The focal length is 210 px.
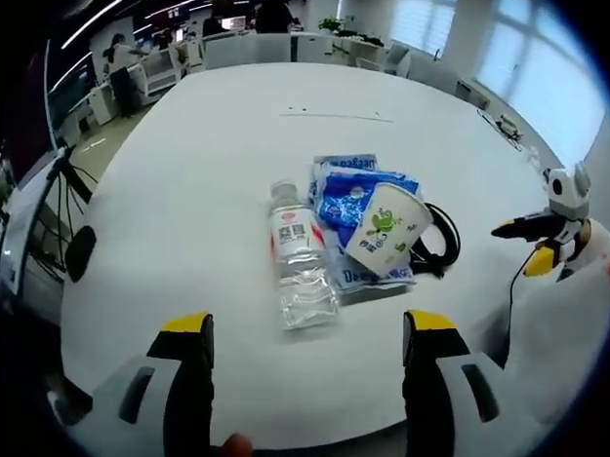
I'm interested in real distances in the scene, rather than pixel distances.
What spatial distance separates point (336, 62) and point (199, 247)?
14.929 ft

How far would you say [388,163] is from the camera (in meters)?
0.355

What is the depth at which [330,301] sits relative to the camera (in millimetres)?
192

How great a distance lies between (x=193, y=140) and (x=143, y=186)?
0.144 meters

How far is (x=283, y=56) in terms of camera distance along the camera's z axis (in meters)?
0.782

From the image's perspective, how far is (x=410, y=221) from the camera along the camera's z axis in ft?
0.588

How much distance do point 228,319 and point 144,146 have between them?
45.1 cm

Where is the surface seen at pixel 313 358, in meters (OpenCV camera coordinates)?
(0.009, 0.135, 0.184)

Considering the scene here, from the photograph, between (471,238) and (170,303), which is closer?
(170,303)

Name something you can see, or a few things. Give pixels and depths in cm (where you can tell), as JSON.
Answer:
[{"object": "white table", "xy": [206, 170], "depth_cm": 31.5}, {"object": "clear water bottle", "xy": [301, 256]}, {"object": "white paper cup", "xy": [382, 228], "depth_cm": 18.6}]

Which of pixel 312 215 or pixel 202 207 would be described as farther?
pixel 202 207

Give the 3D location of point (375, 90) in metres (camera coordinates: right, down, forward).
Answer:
(0.254, -0.503, 0.595)

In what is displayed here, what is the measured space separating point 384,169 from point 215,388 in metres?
0.413

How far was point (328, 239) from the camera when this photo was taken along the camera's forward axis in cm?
24.9

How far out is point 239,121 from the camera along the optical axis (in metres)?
0.403

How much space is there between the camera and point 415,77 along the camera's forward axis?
1.048 m

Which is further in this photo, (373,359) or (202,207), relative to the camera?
(202,207)

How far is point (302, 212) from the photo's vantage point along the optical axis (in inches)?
8.22
